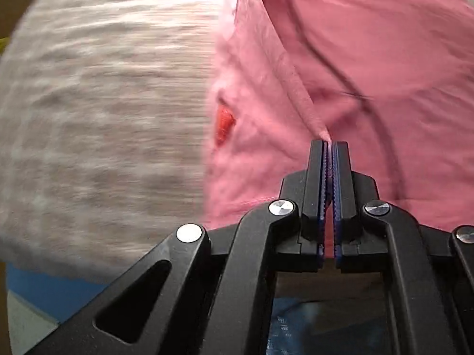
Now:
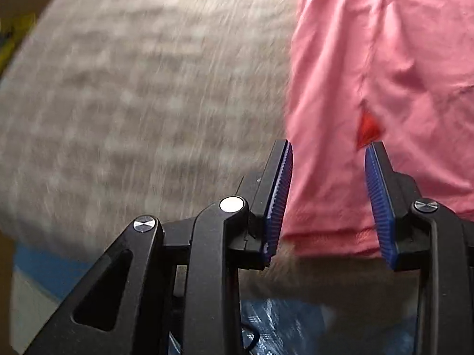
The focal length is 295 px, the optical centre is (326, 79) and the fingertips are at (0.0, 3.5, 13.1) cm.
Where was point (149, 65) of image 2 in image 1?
[120, 82]
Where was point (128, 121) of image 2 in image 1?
[104, 139]
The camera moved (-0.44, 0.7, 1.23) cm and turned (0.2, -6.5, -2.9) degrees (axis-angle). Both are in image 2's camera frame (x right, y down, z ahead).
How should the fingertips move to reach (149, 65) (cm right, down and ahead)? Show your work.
Same point in image 1: (120, 82)
Lens distortion: too large to triangulate
Estimated depth ≈ 20.9 cm
Right of the camera ≈ -14.5 cm
Down from the camera ≈ -1.2 cm
Offset = (right, down, depth) - fingertips = (-14.5, -1.2, 20.9) - (0.0, 3.5, 13.1) = (-14.5, -4.7, 7.8) cm
Would the fingertips close on that exact spot? no
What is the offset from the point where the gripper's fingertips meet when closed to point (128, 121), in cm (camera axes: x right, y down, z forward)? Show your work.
Same point in image 1: (104, 139)
Lens distortion: too large to triangulate
Estimated depth ≈ 17.4 cm
Right of the camera ≈ -14.1 cm
Down from the camera ≈ 3.0 cm
Offset = (right, down, depth) - fingertips = (-14.1, 3.0, 17.4) - (0.0, 3.5, 13.1) = (-14.1, -0.5, 4.3) cm
Would the fingertips close on that exact spot? no
